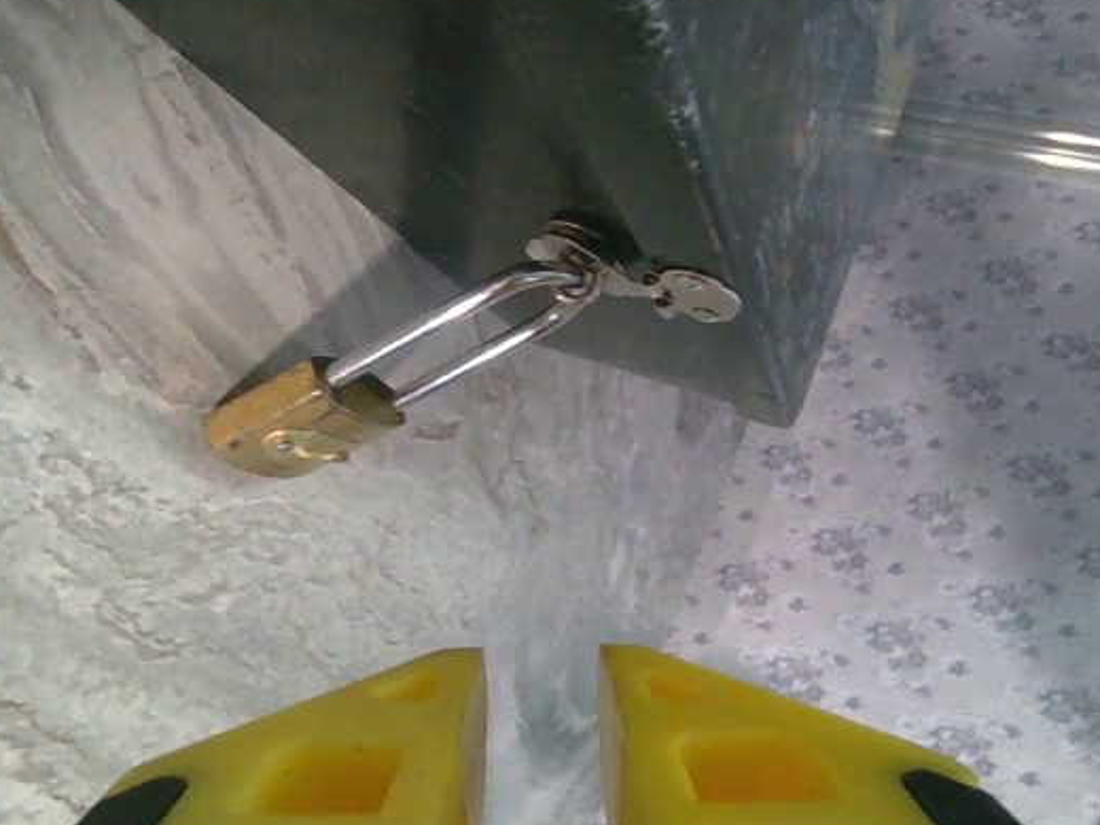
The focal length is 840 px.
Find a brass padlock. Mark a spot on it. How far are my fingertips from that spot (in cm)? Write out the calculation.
Where the fingertips would meet: at (537, 689), depth ≈ 9.3 cm
Brass padlock: at (306, 418), depth ≈ 14.8 cm
Forward = object depth − fingertip depth = 14.8 − 9.3 = 5.5 cm
Right of the fingertips ≈ -4.0 cm
Down from the fingertips ≈ -2.8 cm
Total distance = √(forward² + right² + down²) = √(5.5² + (-4.0)² + (-2.8)²) = 7.4 cm
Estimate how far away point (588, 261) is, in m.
0.138
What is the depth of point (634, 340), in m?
0.199
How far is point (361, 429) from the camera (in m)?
0.159
